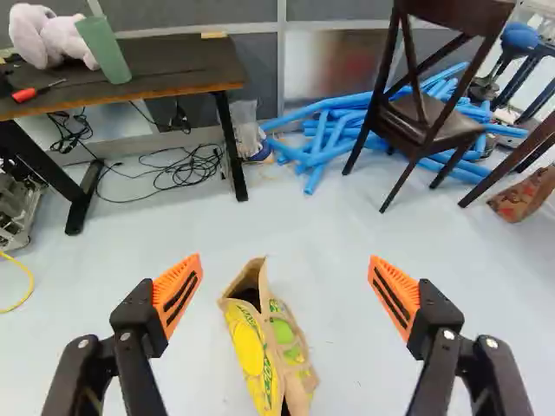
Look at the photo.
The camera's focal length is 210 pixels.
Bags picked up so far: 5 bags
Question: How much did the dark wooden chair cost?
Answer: I can't tell the chair's price from a photo.

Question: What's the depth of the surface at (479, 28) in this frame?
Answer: 50.0 centimeters.

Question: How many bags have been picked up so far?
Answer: So far, 5 bags have been picked up.

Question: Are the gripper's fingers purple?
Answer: No, they're orange.

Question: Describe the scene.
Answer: A gripper with orange fingers is held above a pale floor, with a brown and yellow bag between its fingers. Behind it are a dark table with a plush toy and a green object on top, tangled black cables, a pile of blue tubes and a dark wooden chair.

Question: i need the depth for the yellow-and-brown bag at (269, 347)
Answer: 56.0 centimeters.

